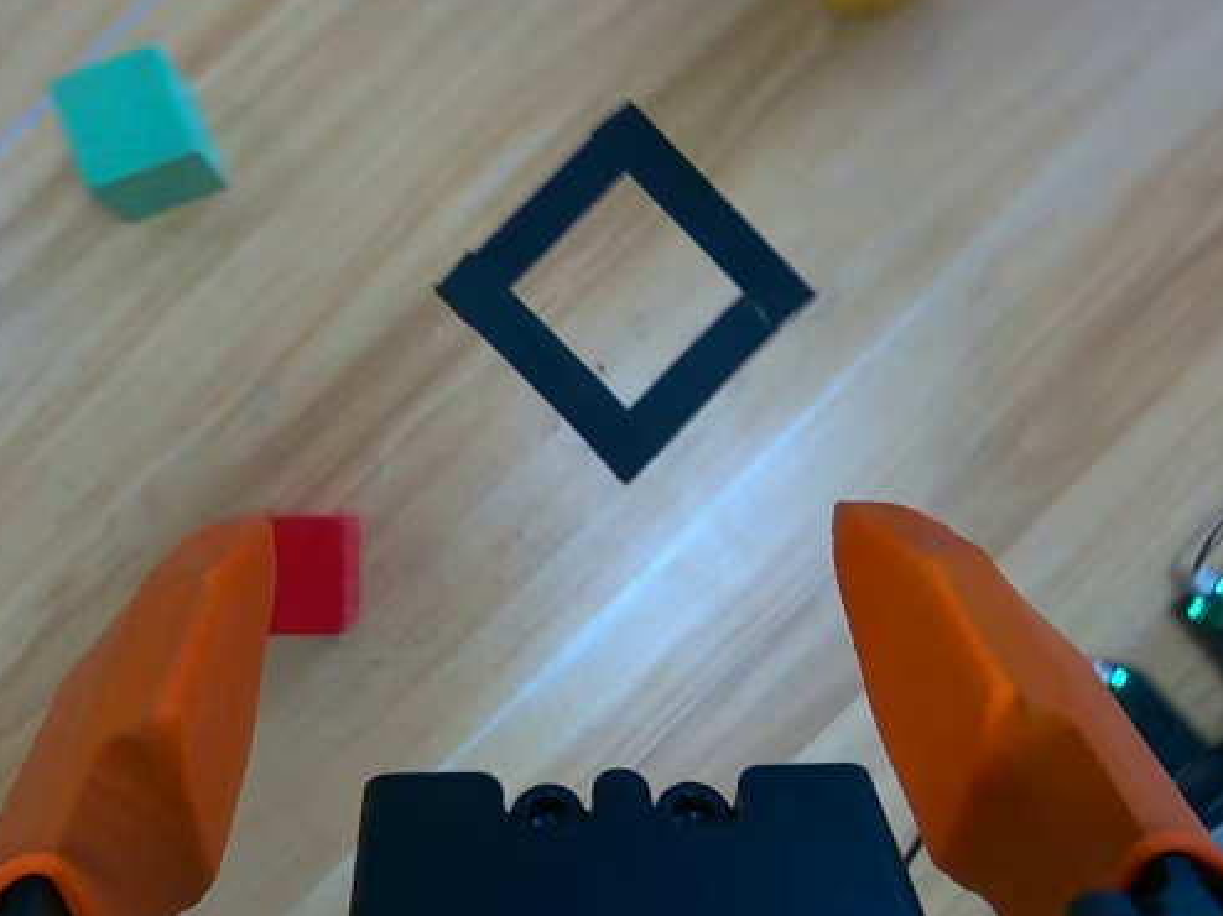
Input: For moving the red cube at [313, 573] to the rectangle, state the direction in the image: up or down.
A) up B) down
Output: A
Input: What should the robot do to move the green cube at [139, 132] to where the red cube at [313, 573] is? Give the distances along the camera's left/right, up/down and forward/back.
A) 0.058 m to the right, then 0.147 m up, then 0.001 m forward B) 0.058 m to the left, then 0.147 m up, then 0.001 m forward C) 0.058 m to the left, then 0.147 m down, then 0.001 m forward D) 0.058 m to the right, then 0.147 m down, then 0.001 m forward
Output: D
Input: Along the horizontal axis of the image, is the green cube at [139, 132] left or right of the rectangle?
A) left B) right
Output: A
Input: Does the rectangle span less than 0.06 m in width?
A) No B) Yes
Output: A
